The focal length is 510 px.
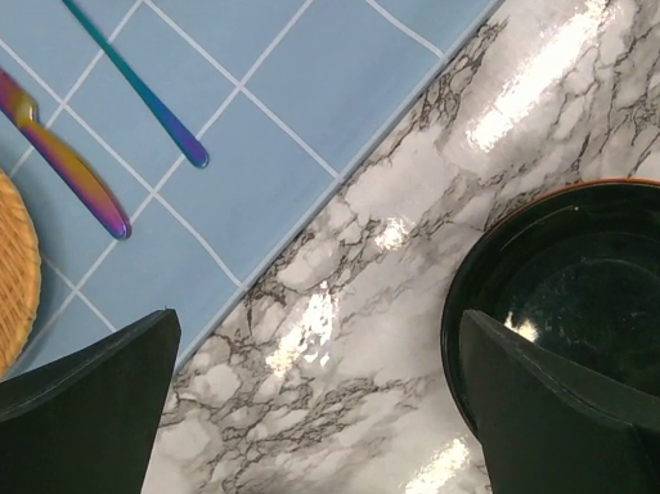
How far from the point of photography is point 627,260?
0.771 feet

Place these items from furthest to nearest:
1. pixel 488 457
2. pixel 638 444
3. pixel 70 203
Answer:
pixel 70 203
pixel 488 457
pixel 638 444

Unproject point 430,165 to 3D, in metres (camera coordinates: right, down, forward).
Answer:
(0.055, -0.044, 0.274)

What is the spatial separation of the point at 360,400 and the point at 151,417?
17.4cm

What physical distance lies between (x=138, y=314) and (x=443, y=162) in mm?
202

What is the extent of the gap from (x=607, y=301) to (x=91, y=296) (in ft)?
0.964

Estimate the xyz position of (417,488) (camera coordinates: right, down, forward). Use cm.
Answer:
(5.0, 13.7, 28.1)

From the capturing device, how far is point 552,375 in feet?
0.305

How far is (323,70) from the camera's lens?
28.2cm

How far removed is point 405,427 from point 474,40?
21.5cm

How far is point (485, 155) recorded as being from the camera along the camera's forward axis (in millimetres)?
268

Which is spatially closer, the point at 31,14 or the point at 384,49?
the point at 384,49

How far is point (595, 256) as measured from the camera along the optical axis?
0.781 feet

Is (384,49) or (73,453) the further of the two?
(384,49)

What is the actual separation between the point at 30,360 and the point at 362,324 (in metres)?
0.220

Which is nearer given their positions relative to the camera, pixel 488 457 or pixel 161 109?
pixel 488 457

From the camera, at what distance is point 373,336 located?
0.929 feet

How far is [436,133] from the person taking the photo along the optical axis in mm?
273

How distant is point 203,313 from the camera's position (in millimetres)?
298

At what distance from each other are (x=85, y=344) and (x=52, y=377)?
24.8cm

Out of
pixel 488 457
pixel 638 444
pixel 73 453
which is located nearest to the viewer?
pixel 638 444

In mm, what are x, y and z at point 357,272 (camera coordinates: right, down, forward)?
(15, 14, 284)

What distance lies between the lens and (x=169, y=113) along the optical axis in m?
0.302
